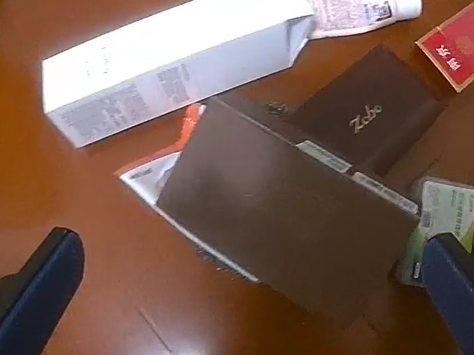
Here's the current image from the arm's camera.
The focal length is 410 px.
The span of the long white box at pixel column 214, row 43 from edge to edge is 7.0 cm.
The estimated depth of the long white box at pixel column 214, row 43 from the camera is 27.4 cm.
